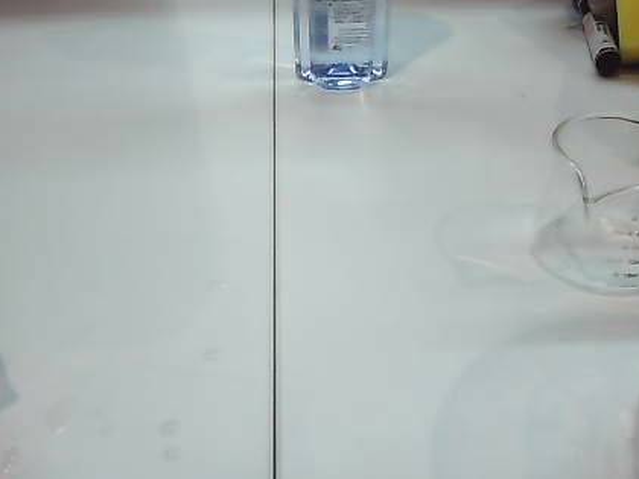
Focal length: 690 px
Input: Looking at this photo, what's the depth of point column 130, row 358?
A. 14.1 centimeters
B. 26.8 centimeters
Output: B. 26.8 centimeters
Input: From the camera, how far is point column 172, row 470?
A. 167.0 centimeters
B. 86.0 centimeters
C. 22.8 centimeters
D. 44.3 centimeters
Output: C. 22.8 centimeters
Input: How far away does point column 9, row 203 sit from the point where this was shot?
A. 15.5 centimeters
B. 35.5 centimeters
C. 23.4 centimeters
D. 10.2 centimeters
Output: B. 35.5 centimeters
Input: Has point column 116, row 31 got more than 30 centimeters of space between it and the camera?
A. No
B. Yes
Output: B. Yes
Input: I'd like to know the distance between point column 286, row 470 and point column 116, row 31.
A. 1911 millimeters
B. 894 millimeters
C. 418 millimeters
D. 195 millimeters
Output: C. 418 millimeters
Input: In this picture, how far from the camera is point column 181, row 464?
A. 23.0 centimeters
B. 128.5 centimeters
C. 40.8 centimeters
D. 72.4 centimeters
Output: A. 23.0 centimeters
